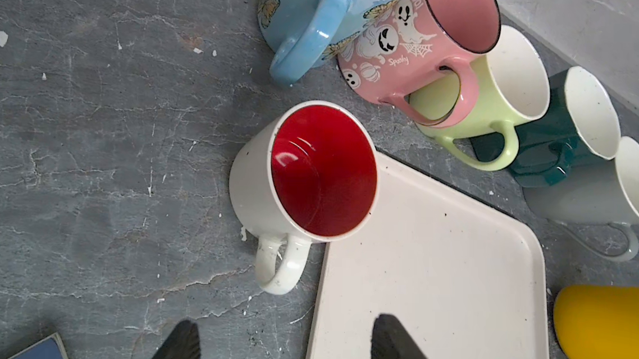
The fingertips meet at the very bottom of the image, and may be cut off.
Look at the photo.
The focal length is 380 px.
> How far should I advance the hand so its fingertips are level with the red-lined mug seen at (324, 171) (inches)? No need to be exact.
8 in.
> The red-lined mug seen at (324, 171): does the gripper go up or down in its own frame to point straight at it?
Down.
